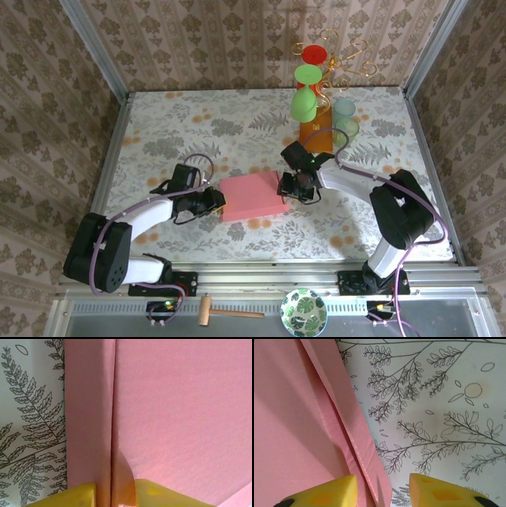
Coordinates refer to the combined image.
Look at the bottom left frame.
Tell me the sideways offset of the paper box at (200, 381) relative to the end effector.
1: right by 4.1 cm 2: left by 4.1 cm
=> 1
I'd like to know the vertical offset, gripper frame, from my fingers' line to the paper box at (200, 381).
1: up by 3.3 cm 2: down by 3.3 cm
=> 1
